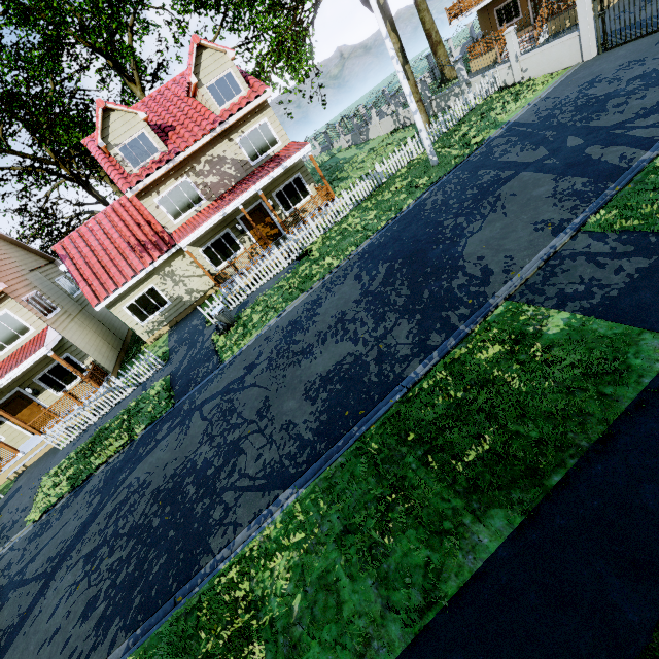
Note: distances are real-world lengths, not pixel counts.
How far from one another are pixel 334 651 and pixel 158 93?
76.1 feet

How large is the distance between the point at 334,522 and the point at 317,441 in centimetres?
173

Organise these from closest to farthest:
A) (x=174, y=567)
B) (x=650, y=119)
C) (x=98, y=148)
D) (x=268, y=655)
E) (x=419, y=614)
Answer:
(x=419, y=614) < (x=268, y=655) < (x=174, y=567) < (x=650, y=119) < (x=98, y=148)

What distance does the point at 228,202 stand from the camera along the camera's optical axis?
15.7 meters

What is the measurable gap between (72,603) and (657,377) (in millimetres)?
11463

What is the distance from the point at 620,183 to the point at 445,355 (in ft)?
18.9

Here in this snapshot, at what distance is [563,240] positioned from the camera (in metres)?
6.99

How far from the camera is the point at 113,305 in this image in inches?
680

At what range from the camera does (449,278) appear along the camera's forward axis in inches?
325

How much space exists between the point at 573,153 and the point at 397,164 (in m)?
8.92

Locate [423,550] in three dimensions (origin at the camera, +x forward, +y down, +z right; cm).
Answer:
(420, 281, 120)

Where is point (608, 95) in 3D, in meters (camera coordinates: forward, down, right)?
(10.82, -7.69, 9.15)

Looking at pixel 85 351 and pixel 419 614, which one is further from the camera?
pixel 85 351

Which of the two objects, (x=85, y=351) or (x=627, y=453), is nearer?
(x=627, y=453)

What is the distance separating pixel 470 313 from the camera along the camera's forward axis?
7.01 meters

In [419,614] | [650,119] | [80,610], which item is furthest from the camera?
[650,119]

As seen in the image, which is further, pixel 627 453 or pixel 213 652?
pixel 213 652

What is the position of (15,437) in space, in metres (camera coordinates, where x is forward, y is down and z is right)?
(16.47, 5.38, -15.67)

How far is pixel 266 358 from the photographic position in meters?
10.5

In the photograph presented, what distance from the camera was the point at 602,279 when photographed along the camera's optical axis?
5.71 metres

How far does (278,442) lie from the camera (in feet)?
24.0

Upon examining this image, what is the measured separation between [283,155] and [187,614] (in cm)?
1735

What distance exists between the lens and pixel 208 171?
1645 cm
